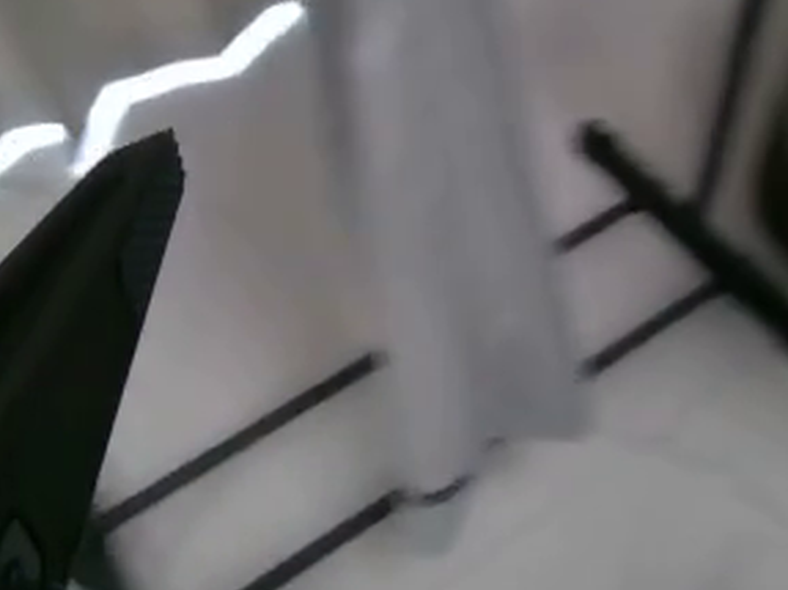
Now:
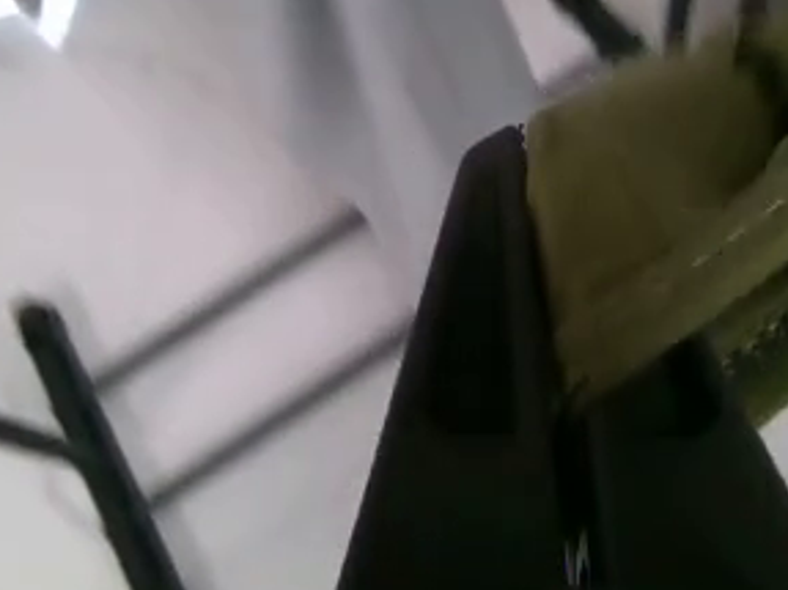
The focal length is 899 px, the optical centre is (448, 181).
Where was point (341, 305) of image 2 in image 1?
[374, 438]
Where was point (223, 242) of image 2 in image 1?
[250, 374]
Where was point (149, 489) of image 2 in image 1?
out of view
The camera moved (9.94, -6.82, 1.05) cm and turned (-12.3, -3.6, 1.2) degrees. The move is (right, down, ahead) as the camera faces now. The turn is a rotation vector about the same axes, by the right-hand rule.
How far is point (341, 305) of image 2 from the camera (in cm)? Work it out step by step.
In image 1: (374, 438)
Lens distortion: small
With the camera's turn undone = (374, 438) rotated by (12.3, 3.6, -1.2) degrees = (436, 239)
Parallax in x = 436 - 341 = 95 px
Pixels from centre = 436 - 448 = -12 px
Depth = (focal length * move right - pixels from centre * move ahead) / parallax = (899 * 9.94 - (-12) * 1.05) / 95 = (8936.06 - (-12.6)) / 95 = 8948.66 / 95 = 94.2 cm
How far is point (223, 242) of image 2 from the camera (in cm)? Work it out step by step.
In image 1: (250, 374)
Lens distortion: small
With the camera's turn undone = (250, 374) rotated by (12.3, 3.6, -1.2) degrees = (314, 180)
Parallax in x = 314 - 223 = 91 px
Pixels from centre = 314 - 448 = -134 px
Depth = (focal length * move right - pixels from centre * move ahead) / parallax = (899 * 9.94 - (-134) * 1.05) / 91 = (8936.06 - (-140.7)) / 91 = 9076.76 / 91 = 99.7 cm
